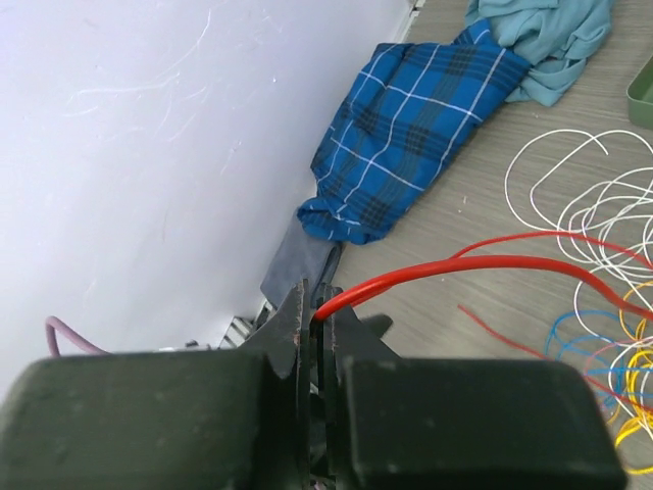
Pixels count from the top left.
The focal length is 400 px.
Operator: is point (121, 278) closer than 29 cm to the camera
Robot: No.
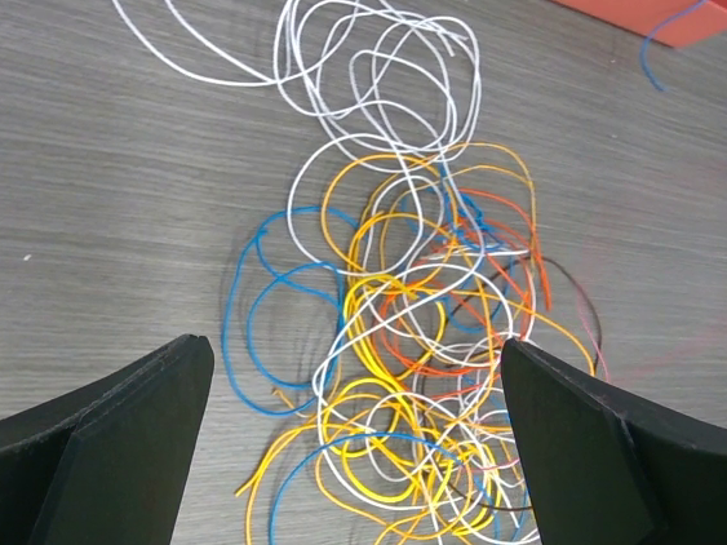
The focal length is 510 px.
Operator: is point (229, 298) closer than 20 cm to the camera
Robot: No.
